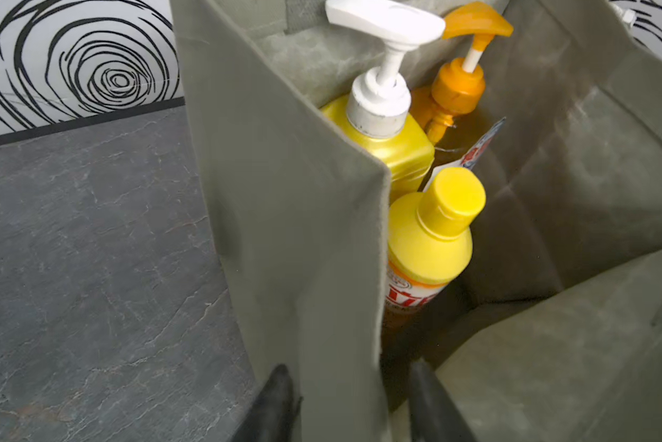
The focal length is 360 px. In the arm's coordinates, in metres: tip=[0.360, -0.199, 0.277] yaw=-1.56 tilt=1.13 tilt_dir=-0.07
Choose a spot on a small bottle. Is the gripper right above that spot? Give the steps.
Small bottle: pixel (369, 115)
Where the gripper would land: (296, 438)
Offset right in the picture ≈ 0.016 m
Offset up in the picture ≈ 0.126 m
Picture right, in the arm's axes = (cos(yaw), sin(yaw)) = (cos(-1.56), sin(-1.56)) = (0.011, -1.000)
Picture up, in the arm's axes = (-sin(yaw), cos(yaw)) = (1.000, 0.011)
Move = offset right × picture right + offset up × picture up = 0.016 × (0.011, -1.000) + 0.126 × (1.000, 0.011) = (0.126, -0.015) m
Target = tip + move = (0.360, -0.199) + (0.126, -0.015) = (0.486, -0.214) m
Distance to move = √(0.126² + (-0.015)²) = 0.127 m
Lined up (within 0.02 m)? 0.127 ≥ 0.02, so no
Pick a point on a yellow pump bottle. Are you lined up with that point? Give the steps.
Yellow pump bottle: pixel (443, 104)
Where the gripper would land: (296, 438)
Offset right in the picture ≈ 0.080 m
Offset up in the picture ≈ 0.179 m
Picture right, in the arm's axes = (cos(yaw), sin(yaw)) = (cos(-1.56), sin(-1.56)) = (0.011, -1.000)
Picture up, in the arm's axes = (-sin(yaw), cos(yaw)) = (1.000, 0.011)
Move = offset right × picture right + offset up × picture up = 0.080 × (0.011, -1.000) + 0.179 × (1.000, 0.011) = (0.180, -0.078) m
Target = tip + move = (0.360, -0.199) + (0.180, -0.078) = (0.540, -0.277) m
Distance to move = √(0.180² + (-0.078)²) = 0.196 m
Lined up (within 0.02 m)? 0.196 ≥ 0.02, so no
